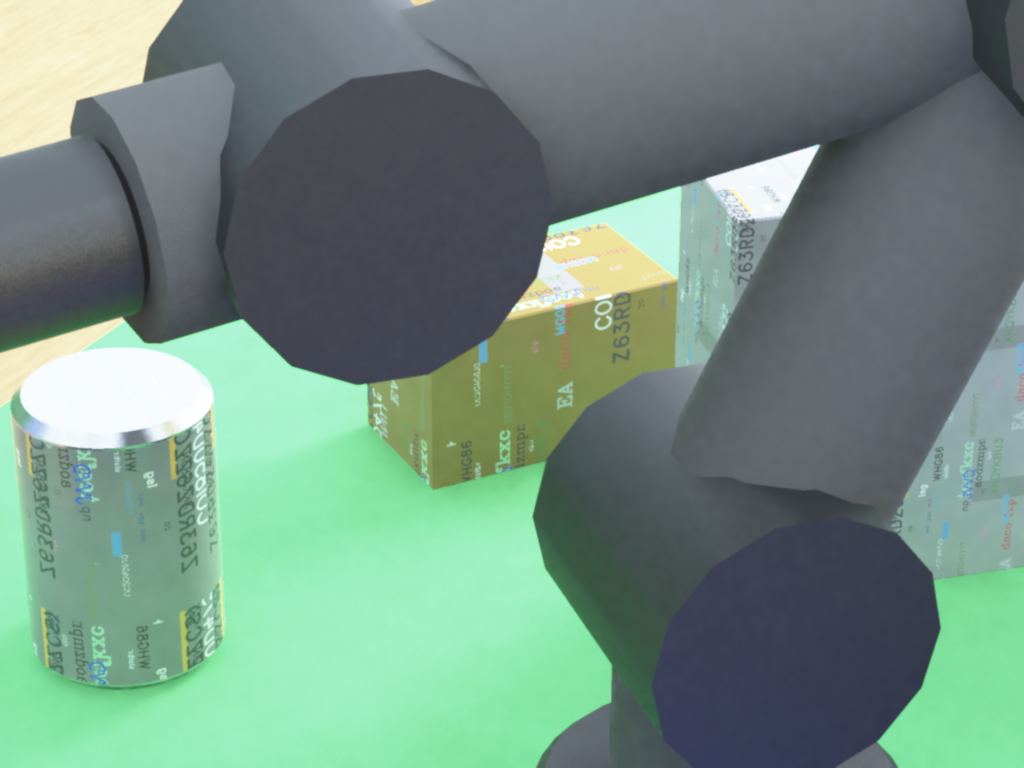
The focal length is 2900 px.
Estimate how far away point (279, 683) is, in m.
1.089
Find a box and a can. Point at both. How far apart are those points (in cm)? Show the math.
Box: at (535, 363), depth ≈ 121.2 cm
Can: at (119, 517), depth ≈ 104.6 cm
Gap across the image ≈ 16.2 cm
Depth gap = 121.2 - 104.6 = 16.6 cm
Total distance = √(gap across the image² + depth gap²) = √(16.2² + 16.6²) = 23.2 cm
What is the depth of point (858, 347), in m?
0.873
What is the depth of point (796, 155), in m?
1.107
